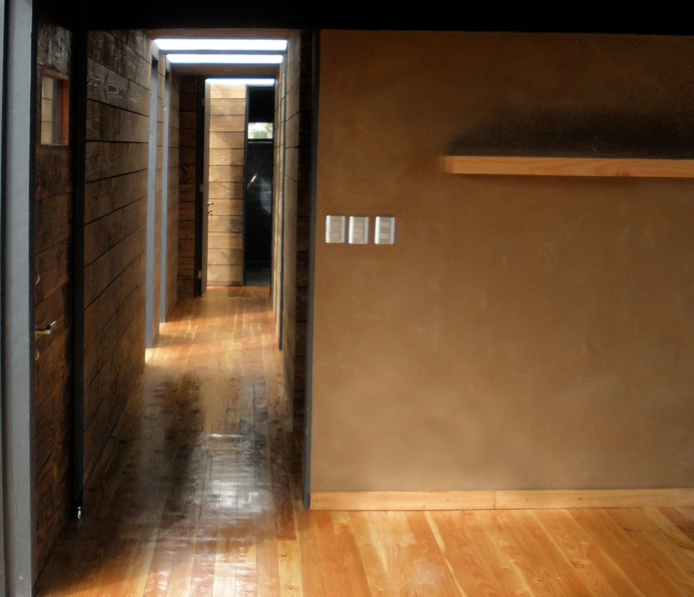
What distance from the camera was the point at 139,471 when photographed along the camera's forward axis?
166 inches

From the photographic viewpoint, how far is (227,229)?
33.1 feet

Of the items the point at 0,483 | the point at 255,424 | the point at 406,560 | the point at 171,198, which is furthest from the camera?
the point at 171,198

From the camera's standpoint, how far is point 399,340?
3862 mm

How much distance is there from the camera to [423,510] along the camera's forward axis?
3973 mm

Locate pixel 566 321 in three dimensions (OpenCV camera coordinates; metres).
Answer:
(0.96, 0.10, 3.93)

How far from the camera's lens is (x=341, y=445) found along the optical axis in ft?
12.8

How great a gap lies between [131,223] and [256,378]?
1.42 metres

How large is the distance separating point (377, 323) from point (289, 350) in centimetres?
163

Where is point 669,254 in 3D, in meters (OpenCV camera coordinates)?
(1.42, -0.20, 3.94)

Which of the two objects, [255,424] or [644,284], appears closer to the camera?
[644,284]

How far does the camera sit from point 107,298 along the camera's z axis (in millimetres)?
4425

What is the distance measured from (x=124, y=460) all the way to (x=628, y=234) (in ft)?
8.59

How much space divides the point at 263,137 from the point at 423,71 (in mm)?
6438

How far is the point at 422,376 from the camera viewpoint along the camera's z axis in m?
3.90

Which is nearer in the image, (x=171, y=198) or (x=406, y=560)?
(x=406, y=560)

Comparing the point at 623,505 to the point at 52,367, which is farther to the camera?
the point at 623,505

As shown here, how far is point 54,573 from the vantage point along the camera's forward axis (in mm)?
3218

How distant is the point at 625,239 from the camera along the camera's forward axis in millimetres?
3905

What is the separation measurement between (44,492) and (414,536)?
1503mm

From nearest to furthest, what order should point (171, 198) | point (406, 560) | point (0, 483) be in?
point (0, 483) → point (406, 560) → point (171, 198)

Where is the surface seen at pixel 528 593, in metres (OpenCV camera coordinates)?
(0.65, 1.06, 3.27)

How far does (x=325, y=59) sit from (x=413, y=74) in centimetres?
38
